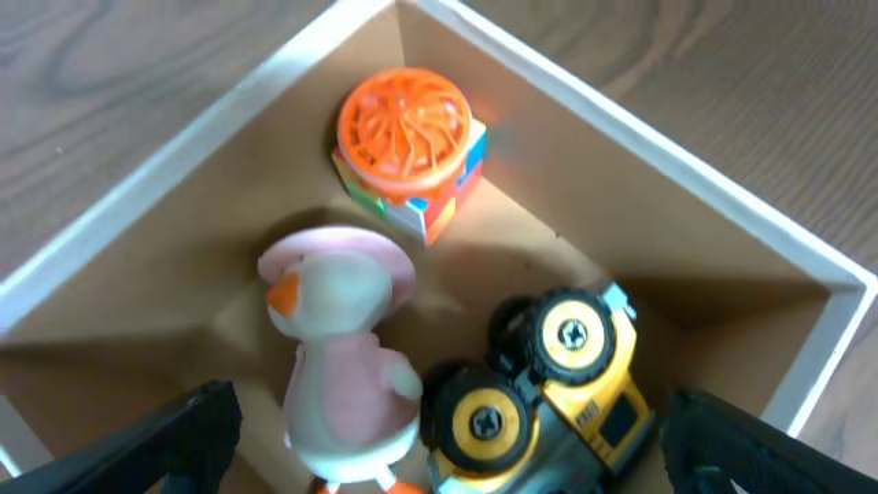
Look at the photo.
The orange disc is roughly 49 millimeters across.
